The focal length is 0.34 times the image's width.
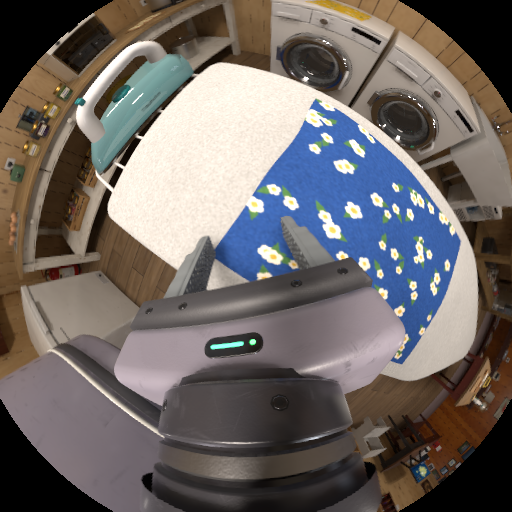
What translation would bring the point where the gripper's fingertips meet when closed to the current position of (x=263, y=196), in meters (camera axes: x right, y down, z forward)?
(0.019, -0.054, 0.028)

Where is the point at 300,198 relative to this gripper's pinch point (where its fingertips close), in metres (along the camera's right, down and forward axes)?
(0.066, -0.052, 0.027)

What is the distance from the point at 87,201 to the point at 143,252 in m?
0.676

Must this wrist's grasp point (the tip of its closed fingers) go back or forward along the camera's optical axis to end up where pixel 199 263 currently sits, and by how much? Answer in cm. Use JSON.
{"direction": "back", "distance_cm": 4.8}

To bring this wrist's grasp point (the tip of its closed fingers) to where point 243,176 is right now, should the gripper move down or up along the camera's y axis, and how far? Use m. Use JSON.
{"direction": "up", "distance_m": 0.082}

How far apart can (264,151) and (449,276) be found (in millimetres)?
432

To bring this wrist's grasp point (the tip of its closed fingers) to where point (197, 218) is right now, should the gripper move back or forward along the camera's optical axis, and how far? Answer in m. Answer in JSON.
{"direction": "forward", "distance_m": 0.035}

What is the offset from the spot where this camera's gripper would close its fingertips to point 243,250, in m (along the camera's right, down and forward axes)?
(-0.006, 0.014, 0.035)

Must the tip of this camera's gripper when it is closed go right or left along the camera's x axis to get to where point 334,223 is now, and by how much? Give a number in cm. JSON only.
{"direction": "right", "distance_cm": 11.2}

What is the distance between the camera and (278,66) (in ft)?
2.243

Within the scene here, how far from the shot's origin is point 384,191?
0.203 metres

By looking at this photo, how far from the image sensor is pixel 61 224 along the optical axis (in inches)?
38.00

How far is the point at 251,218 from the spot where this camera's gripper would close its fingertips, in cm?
4.0

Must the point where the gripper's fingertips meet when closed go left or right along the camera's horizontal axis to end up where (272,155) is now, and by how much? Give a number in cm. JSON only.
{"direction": "right", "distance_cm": 3.2}

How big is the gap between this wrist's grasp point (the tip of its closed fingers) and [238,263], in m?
0.049

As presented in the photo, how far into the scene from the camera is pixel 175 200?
0.219 meters

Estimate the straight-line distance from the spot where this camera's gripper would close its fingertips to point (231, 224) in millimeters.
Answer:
44

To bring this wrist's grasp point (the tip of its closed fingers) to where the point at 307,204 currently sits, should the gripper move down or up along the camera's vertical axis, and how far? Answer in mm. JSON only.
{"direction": "up", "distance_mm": 45}

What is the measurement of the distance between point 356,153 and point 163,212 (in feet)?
0.964

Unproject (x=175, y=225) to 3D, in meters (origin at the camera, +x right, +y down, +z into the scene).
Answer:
(-0.110, -0.042, 0.222)
